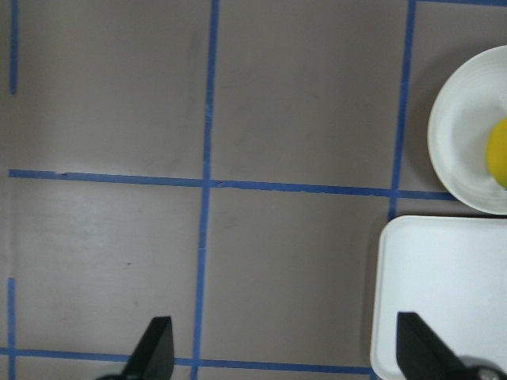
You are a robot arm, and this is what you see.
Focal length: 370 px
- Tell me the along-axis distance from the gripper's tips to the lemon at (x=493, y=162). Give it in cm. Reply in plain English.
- Approximately 29.0 cm.
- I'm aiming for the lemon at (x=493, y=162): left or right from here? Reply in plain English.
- I'm going with right.
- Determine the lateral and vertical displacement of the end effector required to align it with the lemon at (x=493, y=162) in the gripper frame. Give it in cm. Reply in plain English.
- You'd move 27.4 cm to the right and 5.9 cm up.
